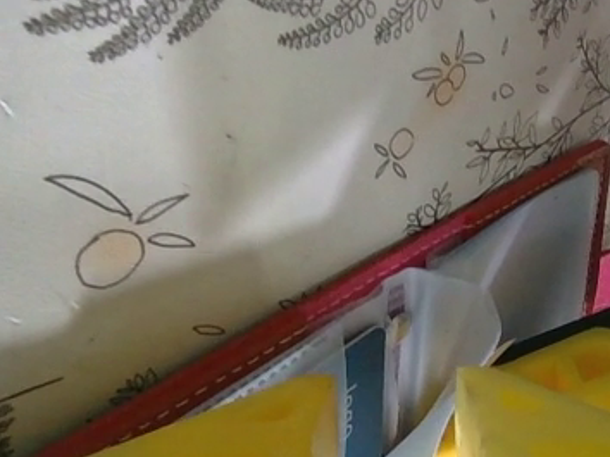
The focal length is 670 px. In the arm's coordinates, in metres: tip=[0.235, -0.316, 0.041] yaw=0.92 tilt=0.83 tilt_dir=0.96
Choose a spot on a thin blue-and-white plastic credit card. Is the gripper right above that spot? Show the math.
Thin blue-and-white plastic credit card: pixel (366, 413)
Going straight down, the gripper lands at: (299, 338)
Error right in the image ~ 0.012 m
Error up in the image ~ -0.024 m
Image right, in the arm's axes = (cos(yaw), sin(yaw)) = (cos(0.92), sin(0.92)) = (0.606, 0.796)
Image up, in the arm's axes = (-sin(yaw), cos(yaw)) = (-0.796, 0.606)
Move = error right * image right + error up * image up = 0.012 * (0.606, 0.796) + (-0.024) * (-0.796, 0.606) = (0.026, -0.005) m
Target = tip + move = (0.235, -0.316) + (0.026, -0.005) = (0.261, -0.321) m
Length of the move = sqrt(0.026**2 + (-0.005)**2) = 0.026 m
Lined up (within 0.02 m)? 0.026 >= 0.02, so no
